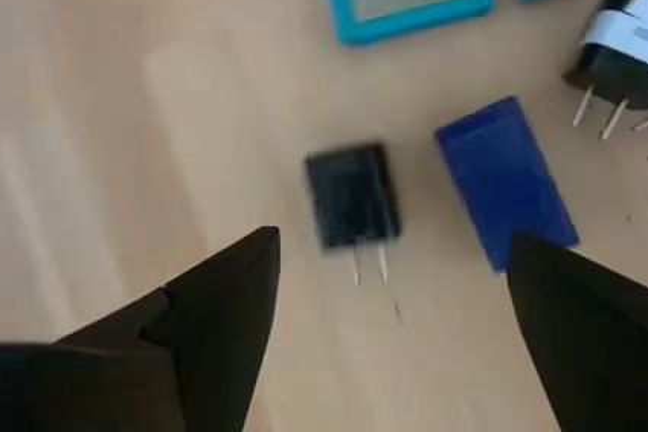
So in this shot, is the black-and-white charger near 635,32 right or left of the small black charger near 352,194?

right

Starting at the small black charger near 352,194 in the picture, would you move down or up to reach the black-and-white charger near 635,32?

up

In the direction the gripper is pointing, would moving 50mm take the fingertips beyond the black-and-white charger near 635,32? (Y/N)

N

